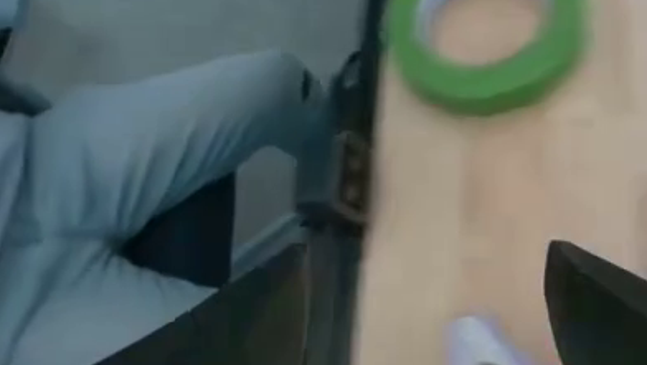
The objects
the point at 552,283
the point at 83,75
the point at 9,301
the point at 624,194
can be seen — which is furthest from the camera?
the point at 83,75

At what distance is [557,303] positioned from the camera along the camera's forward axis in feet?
0.313

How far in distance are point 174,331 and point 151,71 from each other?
175.0cm

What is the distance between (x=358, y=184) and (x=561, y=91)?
5.08 inches

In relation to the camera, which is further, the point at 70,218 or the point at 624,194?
the point at 70,218

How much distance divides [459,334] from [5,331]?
445mm

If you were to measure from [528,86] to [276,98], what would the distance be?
1.587 feet

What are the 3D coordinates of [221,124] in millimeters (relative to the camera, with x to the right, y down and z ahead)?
(-124, -72, 685)

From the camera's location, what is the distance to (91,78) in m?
1.821

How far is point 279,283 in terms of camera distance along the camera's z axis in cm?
8.6

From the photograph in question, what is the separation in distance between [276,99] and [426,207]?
0.457m

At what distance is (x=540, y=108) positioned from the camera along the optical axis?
29.8 cm

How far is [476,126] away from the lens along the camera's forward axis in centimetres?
31.2

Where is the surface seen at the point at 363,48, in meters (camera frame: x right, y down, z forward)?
(0.028, -0.091, 0.363)

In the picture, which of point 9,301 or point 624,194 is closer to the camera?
point 624,194

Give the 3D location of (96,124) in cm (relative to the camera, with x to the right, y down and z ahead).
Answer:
(-25.8, -6.7, 64.5)

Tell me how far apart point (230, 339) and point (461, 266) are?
0.241 m

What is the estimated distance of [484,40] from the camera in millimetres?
327

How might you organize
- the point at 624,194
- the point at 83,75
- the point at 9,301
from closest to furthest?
the point at 624,194, the point at 9,301, the point at 83,75

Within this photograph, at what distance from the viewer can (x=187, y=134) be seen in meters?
0.664

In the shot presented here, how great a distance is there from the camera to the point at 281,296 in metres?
0.084

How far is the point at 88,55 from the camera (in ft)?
6.126
